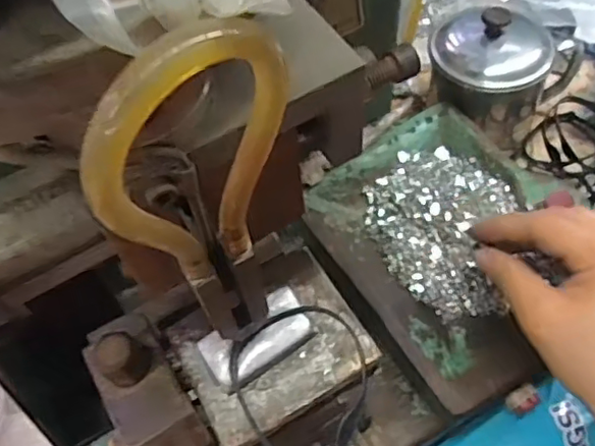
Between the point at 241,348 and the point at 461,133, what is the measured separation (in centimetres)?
29.0

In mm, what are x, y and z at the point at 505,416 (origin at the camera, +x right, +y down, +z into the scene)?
(145, 135, 428)

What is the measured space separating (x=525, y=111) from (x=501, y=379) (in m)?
0.26

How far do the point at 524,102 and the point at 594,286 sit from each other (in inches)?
10.33

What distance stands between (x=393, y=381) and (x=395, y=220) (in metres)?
0.11

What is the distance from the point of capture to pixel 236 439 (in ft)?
0.83

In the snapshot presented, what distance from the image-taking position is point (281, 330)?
0.862 feet

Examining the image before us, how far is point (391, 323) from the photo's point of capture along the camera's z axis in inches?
15.46

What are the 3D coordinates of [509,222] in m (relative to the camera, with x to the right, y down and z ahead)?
(0.122, 0.000, 0.353)

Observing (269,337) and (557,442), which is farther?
(557,442)

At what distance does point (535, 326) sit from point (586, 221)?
0.210 ft

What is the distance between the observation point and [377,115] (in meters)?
0.48

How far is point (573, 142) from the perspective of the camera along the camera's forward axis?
580 millimetres

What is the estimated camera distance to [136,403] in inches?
10.25

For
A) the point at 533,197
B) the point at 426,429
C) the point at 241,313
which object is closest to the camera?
the point at 241,313

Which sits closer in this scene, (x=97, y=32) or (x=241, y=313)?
(x=97, y=32)

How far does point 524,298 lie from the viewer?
0.34 m

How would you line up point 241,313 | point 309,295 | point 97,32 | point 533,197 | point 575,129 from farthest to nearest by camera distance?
point 575,129 → point 533,197 → point 309,295 → point 241,313 → point 97,32

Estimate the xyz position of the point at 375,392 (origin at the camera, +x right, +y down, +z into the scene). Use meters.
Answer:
(0.051, 0.111, 0.401)

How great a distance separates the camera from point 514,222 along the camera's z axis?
0.35 metres

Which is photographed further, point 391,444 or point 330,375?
point 391,444

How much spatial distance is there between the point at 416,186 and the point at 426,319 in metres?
0.10

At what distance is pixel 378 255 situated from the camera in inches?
16.93
